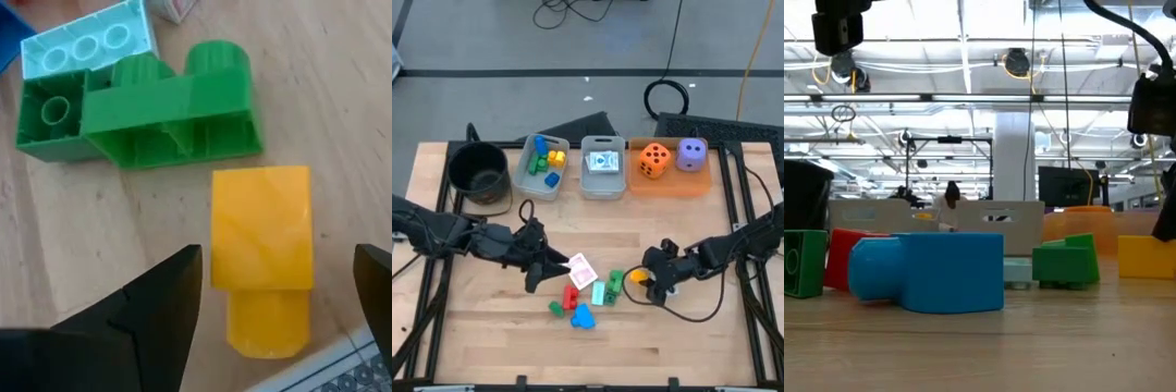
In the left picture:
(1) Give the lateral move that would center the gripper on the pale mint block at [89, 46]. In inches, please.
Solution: Something like 3.2 inches left.
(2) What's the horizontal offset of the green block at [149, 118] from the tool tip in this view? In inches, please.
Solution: About 1.7 inches left.
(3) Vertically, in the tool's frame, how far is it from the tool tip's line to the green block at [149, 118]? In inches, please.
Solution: A correction of 1.5 inches up.
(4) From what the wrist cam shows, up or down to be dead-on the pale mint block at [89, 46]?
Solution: Direction: up.
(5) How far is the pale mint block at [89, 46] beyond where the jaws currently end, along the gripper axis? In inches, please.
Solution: That'd be 3.2 inches.
